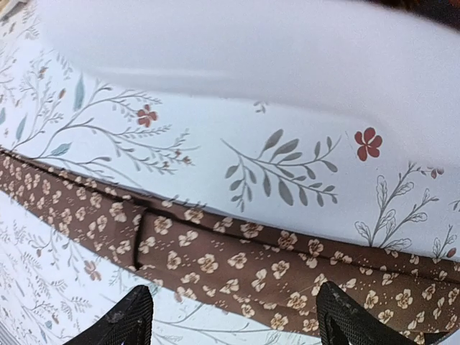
### How far in the gripper's pointing direction does the fabric at <262, 273> lie beyond the fingertips, in cm? Use a full sentence.
To be level with the fabric at <262, 273>, the gripper must still advance 2.5 cm.

### Looking at the image, is the fabric at <262, 273> situated on the gripper's left or right? Use a full sentence.
With respect to the fingers, the fabric at <262, 273> is located on the right.

